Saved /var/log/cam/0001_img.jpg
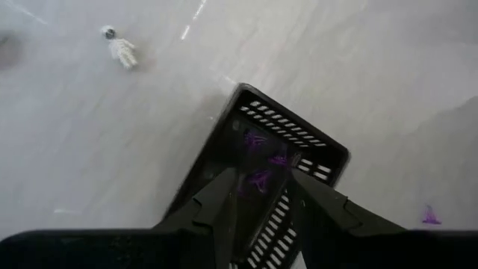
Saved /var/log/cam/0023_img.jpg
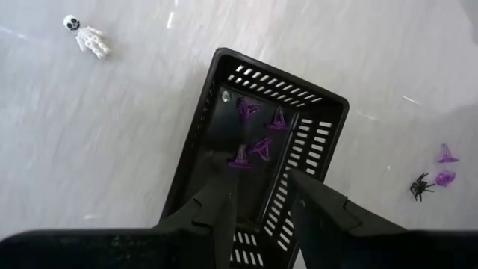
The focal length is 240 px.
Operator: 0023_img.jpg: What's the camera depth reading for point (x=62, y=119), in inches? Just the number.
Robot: 7.5
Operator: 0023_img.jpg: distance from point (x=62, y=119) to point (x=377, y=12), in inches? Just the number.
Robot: 12.2
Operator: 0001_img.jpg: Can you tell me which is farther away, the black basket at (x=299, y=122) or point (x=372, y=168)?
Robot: point (x=372, y=168)
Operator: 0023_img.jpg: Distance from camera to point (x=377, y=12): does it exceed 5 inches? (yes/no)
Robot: Yes.
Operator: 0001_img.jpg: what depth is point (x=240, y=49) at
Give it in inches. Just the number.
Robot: 8.8
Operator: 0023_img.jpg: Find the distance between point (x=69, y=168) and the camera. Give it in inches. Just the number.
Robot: 7.7
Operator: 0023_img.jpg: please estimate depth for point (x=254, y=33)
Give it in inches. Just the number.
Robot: 8.6
